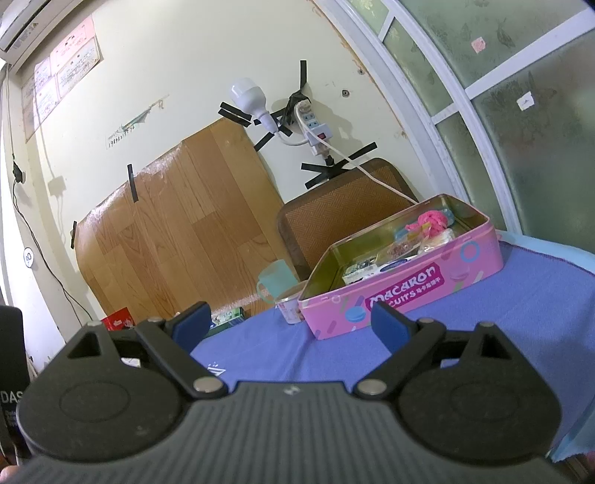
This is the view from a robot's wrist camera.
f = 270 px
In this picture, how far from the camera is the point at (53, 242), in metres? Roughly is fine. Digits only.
0.79
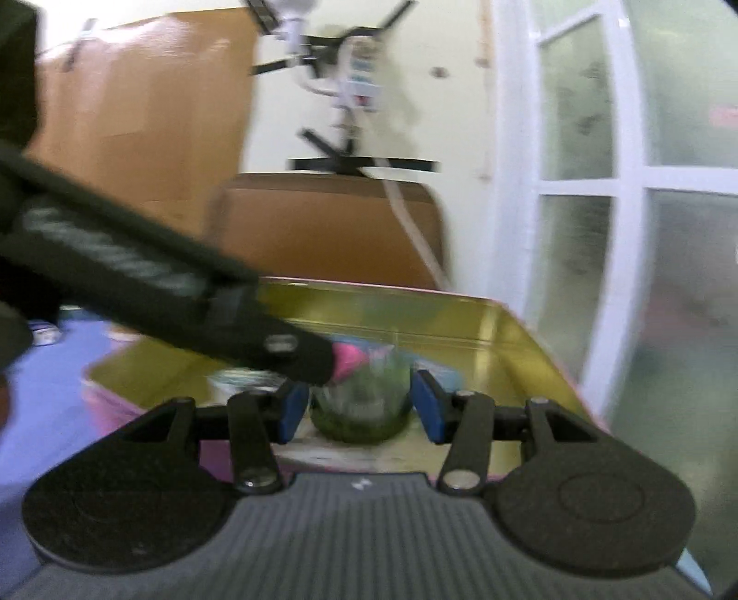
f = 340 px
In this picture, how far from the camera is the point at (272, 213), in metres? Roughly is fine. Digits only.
0.47
